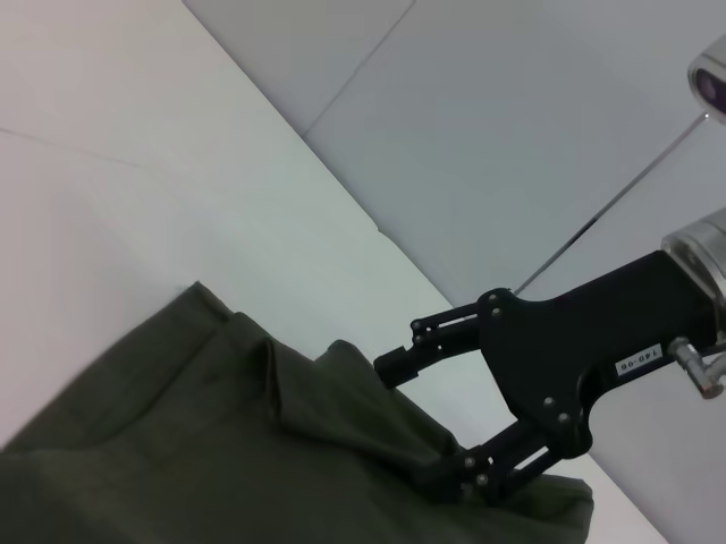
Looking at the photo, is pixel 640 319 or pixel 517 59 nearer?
pixel 640 319

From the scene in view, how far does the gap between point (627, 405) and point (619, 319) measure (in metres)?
0.52

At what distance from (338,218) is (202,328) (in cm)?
42.5

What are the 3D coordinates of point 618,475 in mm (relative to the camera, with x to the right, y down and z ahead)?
(294, 222, 778)

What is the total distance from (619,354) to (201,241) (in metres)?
0.30

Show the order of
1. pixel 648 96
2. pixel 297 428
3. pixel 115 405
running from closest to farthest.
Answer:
pixel 115 405
pixel 297 428
pixel 648 96

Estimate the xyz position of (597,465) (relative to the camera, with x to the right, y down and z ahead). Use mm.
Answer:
(270, 211, 778)

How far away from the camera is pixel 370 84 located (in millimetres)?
916

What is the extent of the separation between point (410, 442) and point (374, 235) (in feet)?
1.54

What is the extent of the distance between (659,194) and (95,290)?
0.62 meters

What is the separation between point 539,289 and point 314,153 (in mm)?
358

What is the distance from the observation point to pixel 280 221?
64.3 cm

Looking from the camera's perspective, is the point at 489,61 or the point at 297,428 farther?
the point at 489,61

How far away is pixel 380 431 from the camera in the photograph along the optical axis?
1.334ft

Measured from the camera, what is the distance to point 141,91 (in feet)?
2.10

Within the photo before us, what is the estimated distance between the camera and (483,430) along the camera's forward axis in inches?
23.78

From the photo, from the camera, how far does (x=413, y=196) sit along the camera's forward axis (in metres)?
0.89

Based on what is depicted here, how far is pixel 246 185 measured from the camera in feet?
2.13

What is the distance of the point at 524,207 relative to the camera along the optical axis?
0.82 m

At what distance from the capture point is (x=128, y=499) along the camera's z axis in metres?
0.26

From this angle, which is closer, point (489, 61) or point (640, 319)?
point (640, 319)

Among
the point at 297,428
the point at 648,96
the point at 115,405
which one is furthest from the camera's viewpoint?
the point at 648,96

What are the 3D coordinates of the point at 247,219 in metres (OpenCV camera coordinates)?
(-0.091, -0.048, 0.584)
